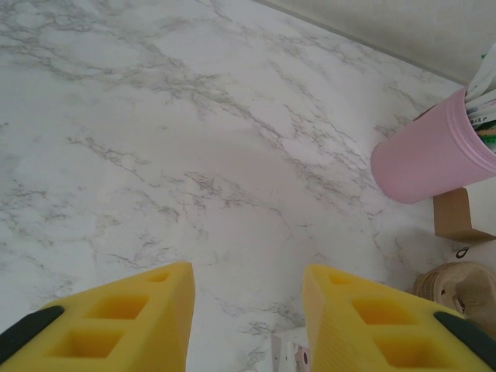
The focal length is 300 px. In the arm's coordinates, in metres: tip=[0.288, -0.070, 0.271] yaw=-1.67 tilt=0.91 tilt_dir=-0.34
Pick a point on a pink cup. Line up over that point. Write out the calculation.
Pink cup: pixel (431, 155)
Spot straight below the gripper: (180, 293)
Gap right in the picture ≈ 0.272 m
Gap up in the picture ≈ 0.161 m
Picture right, in the arm's axes = (cos(yaw), sin(yaw)) = (cos(-1.67), sin(-1.67)) = (-0.099, -0.995)
Picture up, in the arm's axes = (-sin(yaw), cos(yaw)) = (0.995, -0.099)
Move = gap right × picture right + gap up × picture up = 0.272 × (-0.099, -0.995) + 0.161 × (0.995, -0.099) = (0.133, -0.287) m
New position = tip + move = (0.288, -0.070) + (0.133, -0.287) = (0.421, -0.357) m
Length of the move = √(0.133² + (-0.287)²) = 0.316 m
Lined up to begin with (within 0.02 m)? 0.316 ≥ 0.02, so no
